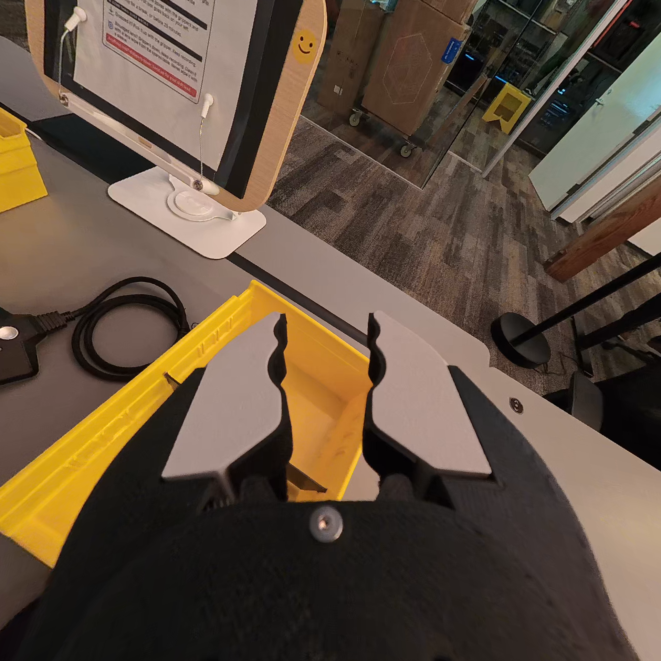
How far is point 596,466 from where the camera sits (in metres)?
0.554

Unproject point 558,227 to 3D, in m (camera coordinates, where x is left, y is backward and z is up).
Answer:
(-2.610, -3.179, 1.182)

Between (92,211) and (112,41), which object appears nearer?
(112,41)

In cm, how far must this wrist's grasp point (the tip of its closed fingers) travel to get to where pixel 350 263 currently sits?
45.6

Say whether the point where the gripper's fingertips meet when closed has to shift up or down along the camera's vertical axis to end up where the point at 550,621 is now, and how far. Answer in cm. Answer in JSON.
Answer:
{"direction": "down", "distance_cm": 4.8}

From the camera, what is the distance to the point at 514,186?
342.1cm

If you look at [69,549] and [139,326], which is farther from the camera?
[139,326]

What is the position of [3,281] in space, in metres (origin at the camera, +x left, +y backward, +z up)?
(0.404, -0.343, 0.061)

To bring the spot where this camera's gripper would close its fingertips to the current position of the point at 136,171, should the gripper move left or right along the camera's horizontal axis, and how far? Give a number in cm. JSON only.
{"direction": "left", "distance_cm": 35.2}

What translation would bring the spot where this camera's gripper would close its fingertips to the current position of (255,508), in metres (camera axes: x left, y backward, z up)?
(0.013, 0.093, -0.041)

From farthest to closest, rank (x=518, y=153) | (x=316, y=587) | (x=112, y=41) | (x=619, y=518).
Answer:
(x=518, y=153)
(x=619, y=518)
(x=112, y=41)
(x=316, y=587)

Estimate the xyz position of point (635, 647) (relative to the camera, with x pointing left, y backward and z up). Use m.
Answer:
(-0.434, -0.395, -0.451)

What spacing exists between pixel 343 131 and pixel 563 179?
105.09 inches

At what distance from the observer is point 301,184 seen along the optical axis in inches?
76.58

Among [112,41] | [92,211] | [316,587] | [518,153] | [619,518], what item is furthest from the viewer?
[518,153]

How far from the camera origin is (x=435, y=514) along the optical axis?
52 mm

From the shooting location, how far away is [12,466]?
26.4 centimetres

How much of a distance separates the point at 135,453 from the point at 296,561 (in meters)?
0.047

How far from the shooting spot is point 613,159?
2.785m

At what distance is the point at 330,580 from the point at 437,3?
3.103 m

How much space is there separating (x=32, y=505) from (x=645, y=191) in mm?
3143

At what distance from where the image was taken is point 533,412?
577mm

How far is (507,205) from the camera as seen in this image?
3040 millimetres

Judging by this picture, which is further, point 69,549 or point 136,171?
point 136,171

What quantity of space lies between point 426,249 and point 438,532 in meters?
2.186

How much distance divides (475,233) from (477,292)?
2.604 ft

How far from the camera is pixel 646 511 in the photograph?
0.536 metres
